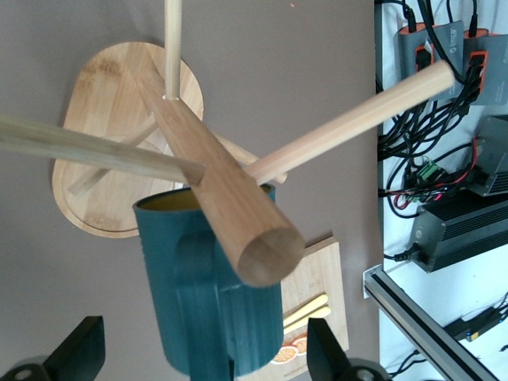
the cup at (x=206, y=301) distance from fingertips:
1 in
